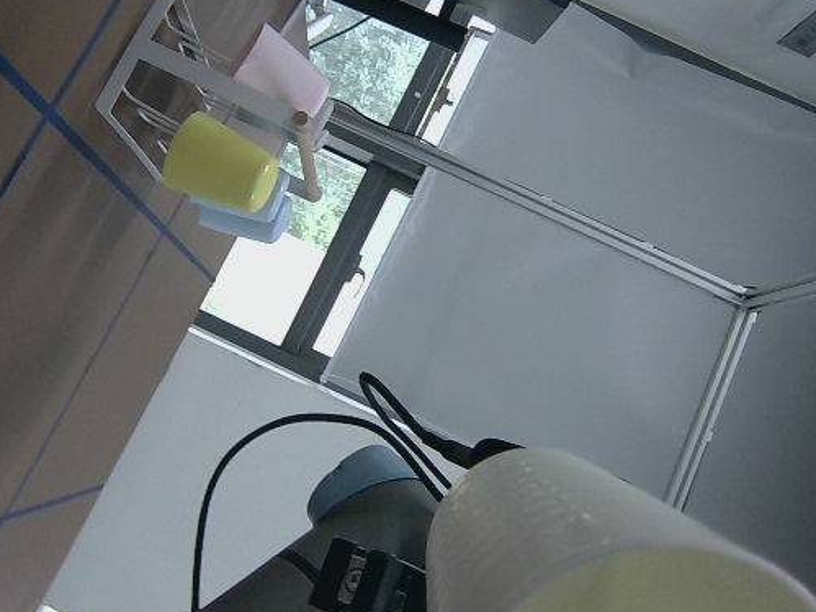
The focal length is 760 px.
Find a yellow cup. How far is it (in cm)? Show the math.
Pixel: (215, 164)
Edge pixels: (172, 142), (270, 191)
Span in the image = sqrt((270 - 172)**2 + (191 - 142)**2) = 110 px
True span ~ 9.4 cm
Depth = focal length * true span / span in the image = 760 * 9.4 / 110 = 64.9 cm
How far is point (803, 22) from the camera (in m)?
2.439
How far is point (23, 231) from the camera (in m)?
0.639
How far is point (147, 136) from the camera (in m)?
0.793
